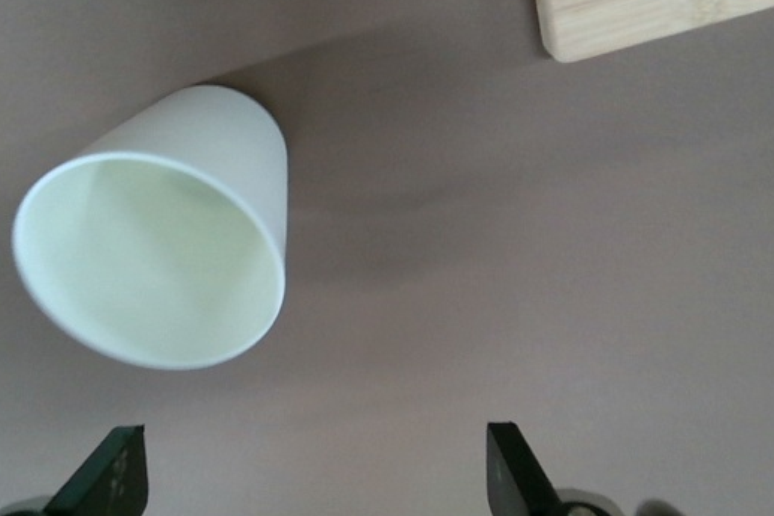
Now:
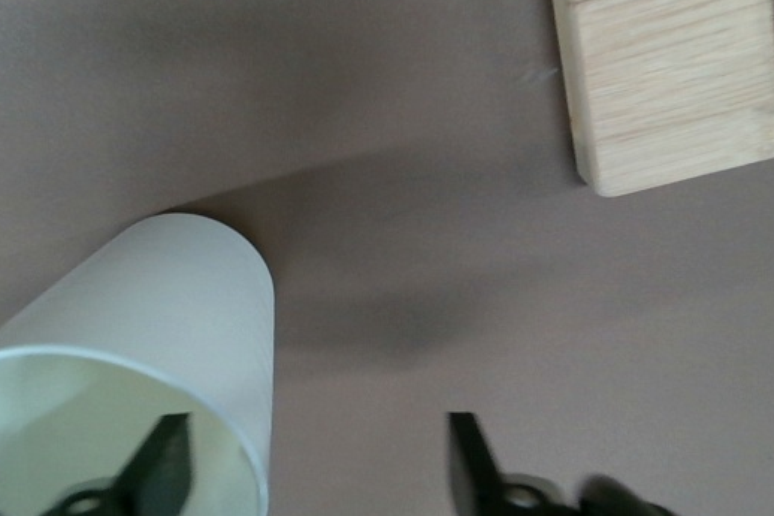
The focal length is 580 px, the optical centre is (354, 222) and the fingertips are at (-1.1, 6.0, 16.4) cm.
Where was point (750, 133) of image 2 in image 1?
[684, 3]
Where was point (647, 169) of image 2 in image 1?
[597, 37]
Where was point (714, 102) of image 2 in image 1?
out of view
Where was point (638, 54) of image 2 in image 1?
out of view
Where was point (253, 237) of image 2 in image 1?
[268, 106]
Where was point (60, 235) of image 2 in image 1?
[108, 108]
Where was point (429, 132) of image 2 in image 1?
[415, 10]
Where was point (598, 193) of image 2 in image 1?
[557, 60]
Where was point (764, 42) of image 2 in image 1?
out of view
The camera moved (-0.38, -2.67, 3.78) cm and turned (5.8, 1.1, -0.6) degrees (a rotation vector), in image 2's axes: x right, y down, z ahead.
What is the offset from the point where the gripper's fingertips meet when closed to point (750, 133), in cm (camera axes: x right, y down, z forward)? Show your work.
Match in image 1: (684, 3)
Lens distortion: small
With the camera's turn undone = (684, 3) rotated by (-5.8, -1.1, 0.6) degrees = (661, 73)
Parallax in x = 661 − 750 = -89 px
Pixels from centre = 661 − 354 = 307 px
Depth = (focal length × move right − pixels from centre × move ahead) ÷ parallax = (580 × (-0.38) − 307 × 3.78) ÷ (-89) = (-220.4 − 1160.46) ÷ (-89) = -1380.86 ÷ (-89) = 15.5 cm
Right of the camera = (x − centre x) × depth ÷ focal length = (750 − 354) × 15.5 ÷ 580 = 10.6 cm
Down from the camera = (y − centre y) × depth ÷ focal length = (133 − 222) × 15.5 ÷ 580 = -2.4 cm
Offset = (right, down, depth) − fingertips = (10.6, -2.4, 15.5) − (-1.1, 6.0, 16.4) = (11.7, -8.4, -0.9) cm
Would the fingertips close on that exact spot? no
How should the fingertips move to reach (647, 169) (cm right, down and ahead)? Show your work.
Match in image 1: (597, 37)
Lens distortion: small
With the camera's turn undone = (597, 37) rotated by (-5.8, -1.1, 0.6) degrees = (579, 103)
Parallax in x = 579 − 647 = -68 px
Pixels from centre = 579 − 354 = 225 px
Depth = (focal length × move right − pixels from centre × move ahead) ÷ parallax = (580 × (-0.38) − 225 × 3.78) ÷ (-68) = (-220.4 − 850.5) ÷ (-68) = -1070.9 ÷ (-68) = 15.7 cm
Right of the camera = (x − centre x) × depth ÷ focal length = (647 − 354) × 15.7 ÷ 580 = 7.9 cm
Down from the camera = (y − centre y) × depth ÷ focal length = (169 − 222) × 15.7 ÷ 580 = -1.4 cm
Offset = (right, down, depth) − fingertips = (7.9, -1.4, 15.7) − (-1.1, 6.0, 16.4) = (9.0, -7.4, -0.7) cm
Would the fingertips close on that exact spot? no
